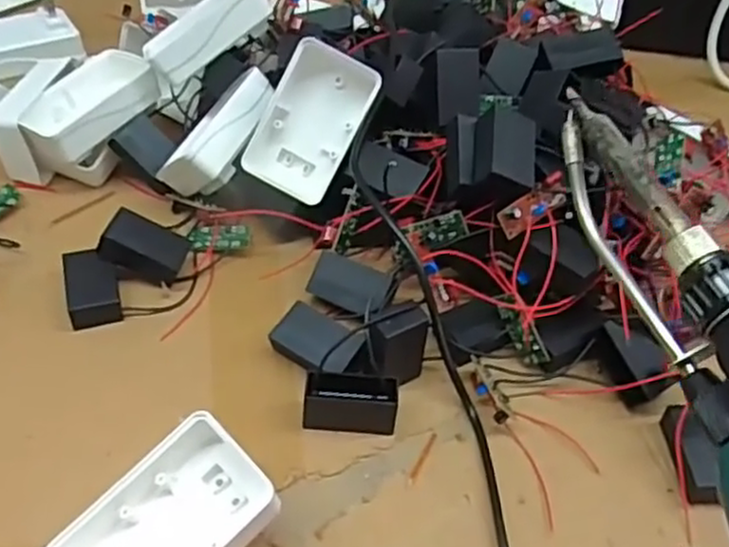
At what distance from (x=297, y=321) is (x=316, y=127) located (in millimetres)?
135

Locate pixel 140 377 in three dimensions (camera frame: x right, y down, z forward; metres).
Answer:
(-0.122, 0.057, 0.395)

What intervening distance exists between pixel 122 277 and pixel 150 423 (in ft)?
0.35

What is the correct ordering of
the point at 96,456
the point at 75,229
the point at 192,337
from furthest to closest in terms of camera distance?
the point at 75,229, the point at 192,337, the point at 96,456

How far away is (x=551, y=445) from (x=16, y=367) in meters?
0.29

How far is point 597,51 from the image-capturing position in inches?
18.36

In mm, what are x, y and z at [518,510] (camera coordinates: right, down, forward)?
(76, 117, 357)

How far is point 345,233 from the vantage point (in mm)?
447

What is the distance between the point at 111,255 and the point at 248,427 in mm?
138

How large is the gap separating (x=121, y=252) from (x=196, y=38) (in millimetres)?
154

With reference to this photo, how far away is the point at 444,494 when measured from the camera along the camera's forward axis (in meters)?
0.36

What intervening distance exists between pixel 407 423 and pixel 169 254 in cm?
17.5

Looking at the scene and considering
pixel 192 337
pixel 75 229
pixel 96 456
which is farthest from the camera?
pixel 75 229

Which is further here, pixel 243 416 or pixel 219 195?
pixel 219 195

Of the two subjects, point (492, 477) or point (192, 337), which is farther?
point (192, 337)

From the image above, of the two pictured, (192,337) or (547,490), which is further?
(192,337)

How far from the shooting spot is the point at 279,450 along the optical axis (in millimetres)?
368

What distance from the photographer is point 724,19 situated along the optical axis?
0.66 meters

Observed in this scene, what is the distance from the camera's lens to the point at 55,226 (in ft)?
1.54

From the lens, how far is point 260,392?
0.39m

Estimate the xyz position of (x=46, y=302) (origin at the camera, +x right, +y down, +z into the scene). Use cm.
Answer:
(-18.7, 1.7, 42.6)

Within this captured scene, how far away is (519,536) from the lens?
13.69 inches

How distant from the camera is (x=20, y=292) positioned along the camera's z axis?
0.43 metres
